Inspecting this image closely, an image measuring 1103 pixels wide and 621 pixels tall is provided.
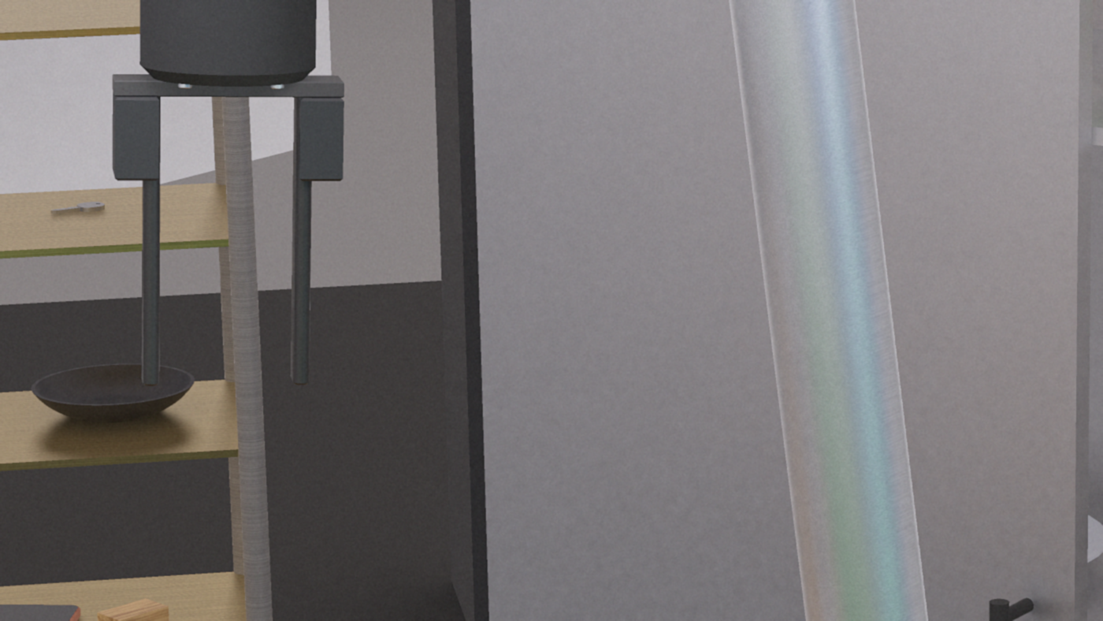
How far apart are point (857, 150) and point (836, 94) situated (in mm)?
21

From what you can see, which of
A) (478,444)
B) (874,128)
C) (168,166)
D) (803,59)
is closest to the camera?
(803,59)

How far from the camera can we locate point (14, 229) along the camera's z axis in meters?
2.995

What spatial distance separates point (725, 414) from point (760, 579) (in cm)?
9.8

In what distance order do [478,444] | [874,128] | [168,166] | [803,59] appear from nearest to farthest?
1. [803,59]
2. [874,128]
3. [478,444]
4. [168,166]

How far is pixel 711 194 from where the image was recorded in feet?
6.911

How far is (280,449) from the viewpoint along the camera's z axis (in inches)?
193.30

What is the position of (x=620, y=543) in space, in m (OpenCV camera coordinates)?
(0.041, 0.137, 2.199)

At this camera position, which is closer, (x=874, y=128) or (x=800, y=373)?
(x=800, y=373)

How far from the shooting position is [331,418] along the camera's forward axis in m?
5.053

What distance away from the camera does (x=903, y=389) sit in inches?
80.86

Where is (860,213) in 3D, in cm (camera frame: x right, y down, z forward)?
(10.4, -3.3, 126.2)

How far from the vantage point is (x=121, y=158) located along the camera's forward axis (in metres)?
1.388

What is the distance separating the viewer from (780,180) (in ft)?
4.131

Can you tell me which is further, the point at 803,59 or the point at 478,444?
the point at 478,444

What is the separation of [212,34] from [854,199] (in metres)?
0.258

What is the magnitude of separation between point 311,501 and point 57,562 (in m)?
0.369

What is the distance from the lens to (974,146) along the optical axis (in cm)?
199.4

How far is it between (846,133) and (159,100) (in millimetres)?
281

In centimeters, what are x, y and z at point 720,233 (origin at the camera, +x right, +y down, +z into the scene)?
(9.5, -4.3, 210.8)

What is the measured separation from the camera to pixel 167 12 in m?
1.372

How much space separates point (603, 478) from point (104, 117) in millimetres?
4384

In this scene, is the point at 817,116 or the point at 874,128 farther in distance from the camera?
the point at 874,128
